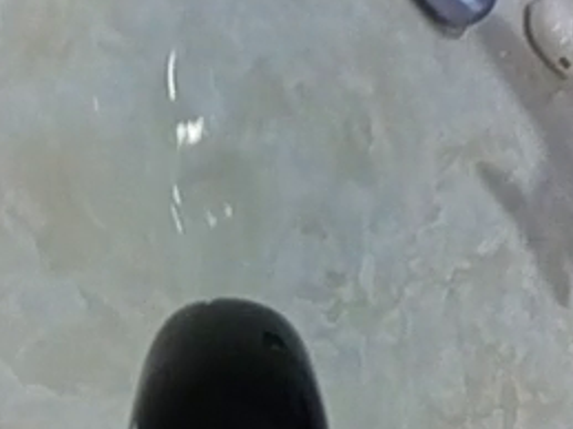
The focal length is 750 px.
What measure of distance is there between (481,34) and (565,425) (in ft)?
0.654

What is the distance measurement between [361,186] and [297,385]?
0.666ft

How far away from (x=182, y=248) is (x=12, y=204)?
5.5cm

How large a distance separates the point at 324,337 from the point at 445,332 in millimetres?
64

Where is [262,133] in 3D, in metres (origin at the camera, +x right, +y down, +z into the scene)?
(-0.008, -0.028, 0.261)

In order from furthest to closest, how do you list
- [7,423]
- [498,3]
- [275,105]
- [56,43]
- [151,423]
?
[498,3]
[275,105]
[56,43]
[7,423]
[151,423]

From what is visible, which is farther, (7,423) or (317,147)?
(317,147)

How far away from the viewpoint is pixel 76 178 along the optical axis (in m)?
0.211

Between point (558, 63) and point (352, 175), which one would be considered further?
point (558, 63)

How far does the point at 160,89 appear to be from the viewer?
0.783 ft

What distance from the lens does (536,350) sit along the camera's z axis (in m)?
0.328

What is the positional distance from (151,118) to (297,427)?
167mm

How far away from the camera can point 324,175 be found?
27.4cm

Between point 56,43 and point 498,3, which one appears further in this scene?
point 498,3

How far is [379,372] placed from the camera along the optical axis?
0.263 m

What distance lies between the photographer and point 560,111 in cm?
40.9

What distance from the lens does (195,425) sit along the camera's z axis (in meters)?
0.078

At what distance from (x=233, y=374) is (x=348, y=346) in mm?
179

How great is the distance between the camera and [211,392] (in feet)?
0.265

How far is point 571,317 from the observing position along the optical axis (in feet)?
1.166

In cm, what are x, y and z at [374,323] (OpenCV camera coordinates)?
(3.2, 3.9, 26.8)

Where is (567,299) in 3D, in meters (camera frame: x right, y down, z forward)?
(0.140, 0.042, 0.357)

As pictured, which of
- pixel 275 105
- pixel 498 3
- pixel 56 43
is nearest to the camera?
pixel 56 43
